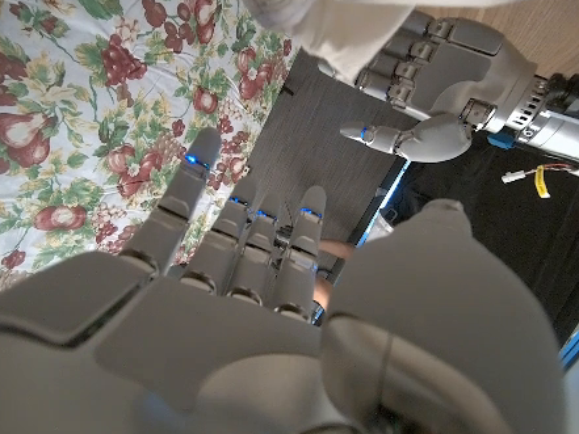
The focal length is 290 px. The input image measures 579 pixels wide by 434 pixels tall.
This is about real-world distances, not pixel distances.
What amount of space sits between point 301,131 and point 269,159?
254 mm

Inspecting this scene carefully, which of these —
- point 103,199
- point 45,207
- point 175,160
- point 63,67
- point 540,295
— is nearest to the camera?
point 63,67

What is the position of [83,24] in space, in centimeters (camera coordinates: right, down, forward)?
(-33.4, -28.8, 47.2)

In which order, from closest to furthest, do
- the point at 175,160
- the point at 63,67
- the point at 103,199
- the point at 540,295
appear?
1. the point at 63,67
2. the point at 103,199
3. the point at 175,160
4. the point at 540,295

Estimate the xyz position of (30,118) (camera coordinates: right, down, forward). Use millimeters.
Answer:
(-421, -147, 469)

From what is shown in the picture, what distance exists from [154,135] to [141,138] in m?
0.034

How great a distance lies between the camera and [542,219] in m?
1.612

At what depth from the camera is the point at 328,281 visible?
1859mm

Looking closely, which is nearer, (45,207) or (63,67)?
(63,67)

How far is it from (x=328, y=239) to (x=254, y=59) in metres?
1.257

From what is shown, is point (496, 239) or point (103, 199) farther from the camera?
point (496, 239)

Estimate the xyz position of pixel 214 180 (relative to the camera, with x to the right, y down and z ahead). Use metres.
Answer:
(-0.240, -0.107, 0.927)

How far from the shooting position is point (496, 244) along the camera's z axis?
5.375ft

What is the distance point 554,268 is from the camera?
1.586m

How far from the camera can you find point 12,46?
419 millimetres

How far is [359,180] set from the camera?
71.76 inches

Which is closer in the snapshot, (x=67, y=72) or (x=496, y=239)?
(x=67, y=72)

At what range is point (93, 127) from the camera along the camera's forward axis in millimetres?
556

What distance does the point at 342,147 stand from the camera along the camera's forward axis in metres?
1.808

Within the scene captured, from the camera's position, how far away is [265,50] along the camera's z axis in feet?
2.761

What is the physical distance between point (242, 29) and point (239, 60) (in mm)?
68

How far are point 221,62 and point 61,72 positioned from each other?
36.7 centimetres

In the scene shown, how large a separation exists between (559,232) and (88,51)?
83.79 inches
